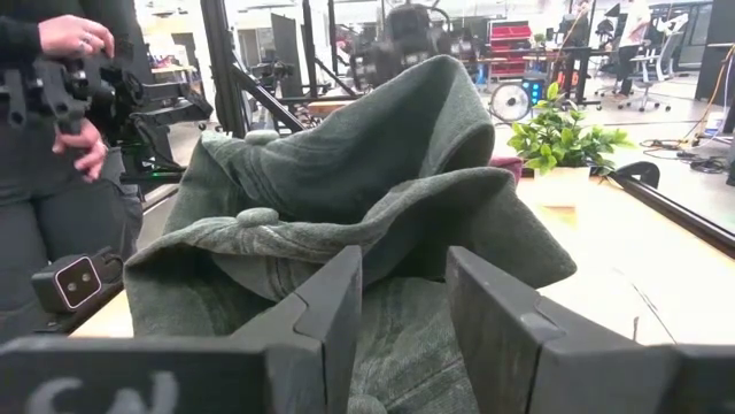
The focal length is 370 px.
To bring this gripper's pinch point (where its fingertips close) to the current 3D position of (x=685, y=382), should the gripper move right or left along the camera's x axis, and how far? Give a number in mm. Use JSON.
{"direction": "right", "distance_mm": 19}

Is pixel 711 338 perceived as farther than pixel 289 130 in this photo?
No

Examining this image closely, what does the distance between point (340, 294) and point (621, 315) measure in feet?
1.262

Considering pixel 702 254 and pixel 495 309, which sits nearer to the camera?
pixel 495 309

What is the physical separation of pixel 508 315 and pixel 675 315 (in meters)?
0.398

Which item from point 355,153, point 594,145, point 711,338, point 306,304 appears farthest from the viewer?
point 594,145

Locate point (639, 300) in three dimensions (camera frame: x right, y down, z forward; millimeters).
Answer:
(275, 94, 374)

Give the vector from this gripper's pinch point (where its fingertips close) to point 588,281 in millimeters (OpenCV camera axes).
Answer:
(234, 63, 301)

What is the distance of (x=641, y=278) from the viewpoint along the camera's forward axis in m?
0.408

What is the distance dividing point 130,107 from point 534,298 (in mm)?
929

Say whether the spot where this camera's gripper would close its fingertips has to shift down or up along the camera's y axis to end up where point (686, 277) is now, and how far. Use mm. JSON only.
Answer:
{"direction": "down", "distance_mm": 59}

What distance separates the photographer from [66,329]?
37.2cm

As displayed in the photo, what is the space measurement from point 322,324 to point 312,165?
0.484 ft

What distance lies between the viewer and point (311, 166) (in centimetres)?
20.2

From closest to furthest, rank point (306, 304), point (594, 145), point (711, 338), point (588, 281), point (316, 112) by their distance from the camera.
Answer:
point (306, 304) → point (711, 338) → point (588, 281) → point (594, 145) → point (316, 112)

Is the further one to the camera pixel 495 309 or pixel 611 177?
pixel 611 177

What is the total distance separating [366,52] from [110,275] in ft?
1.458

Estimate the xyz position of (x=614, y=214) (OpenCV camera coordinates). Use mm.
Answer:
(379, 10, 567)

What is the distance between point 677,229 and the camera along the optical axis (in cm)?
51.5

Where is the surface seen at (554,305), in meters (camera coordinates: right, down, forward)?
(0.035, 0.018, 0.070)

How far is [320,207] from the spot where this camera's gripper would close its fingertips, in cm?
10.5

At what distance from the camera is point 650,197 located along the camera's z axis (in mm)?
599

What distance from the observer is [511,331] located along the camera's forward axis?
67 millimetres

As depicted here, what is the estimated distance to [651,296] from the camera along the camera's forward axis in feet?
1.246

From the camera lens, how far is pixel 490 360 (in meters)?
0.076

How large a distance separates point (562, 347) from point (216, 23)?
0.796 m

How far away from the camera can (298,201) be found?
0.673 feet
